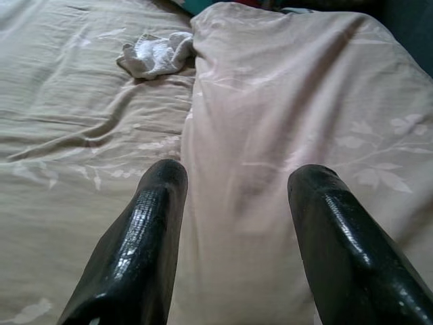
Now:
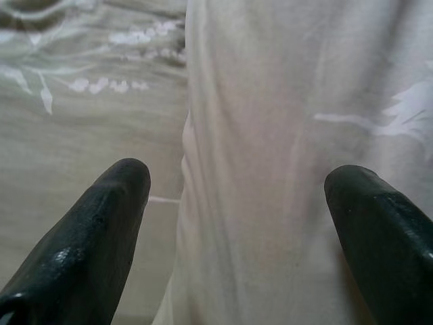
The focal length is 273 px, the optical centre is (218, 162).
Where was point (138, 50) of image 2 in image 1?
[155, 152]
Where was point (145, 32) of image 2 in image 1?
[159, 142]
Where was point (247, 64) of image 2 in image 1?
[211, 145]
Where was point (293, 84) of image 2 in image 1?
[233, 151]
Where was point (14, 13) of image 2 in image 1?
[85, 138]
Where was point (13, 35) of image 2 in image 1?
[83, 149]
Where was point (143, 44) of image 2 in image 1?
[158, 148]
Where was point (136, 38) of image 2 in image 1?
[154, 146]
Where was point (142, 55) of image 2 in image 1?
[157, 154]
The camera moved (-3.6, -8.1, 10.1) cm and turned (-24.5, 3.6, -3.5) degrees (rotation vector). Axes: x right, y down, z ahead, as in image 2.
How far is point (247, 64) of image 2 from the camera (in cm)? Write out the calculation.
Match in image 1: (211, 145)
Lens distortion: small
Corrected for the turn = (211, 145) rotated by (24.5, -3.6, 3.5) degrees = (197, 15)
Shift in x = 197 - 247 = -50 px
Pixels from centre = 197 - 218 = -21 px
Depth = (focal length * move right - pixels from centre * move ahead) / shift = (273 * (-3.6) - (-21) * 10.1) / (-50) = (-982.8 - (-212.1)) / (-50) = -770.7 / (-50) = 15.4 cm
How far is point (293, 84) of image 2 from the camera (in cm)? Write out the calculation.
Match in image 1: (233, 151)
Lens distortion: small
Corrected for the turn = (233, 151) rotated by (24.5, -3.6, 3.5) degrees = (221, 25)
Shift in x = 221 - 293 = -72 px
Pixels from centre = 221 - 218 = 3 px
Depth = (focal length * move right - pixels from centre * move ahead) / shift = (273 * (-3.6) - 3 * 10.1) / (-72) = (-982.8 - 30.3) / (-72) = -1013.1 / (-72) = 14.1 cm
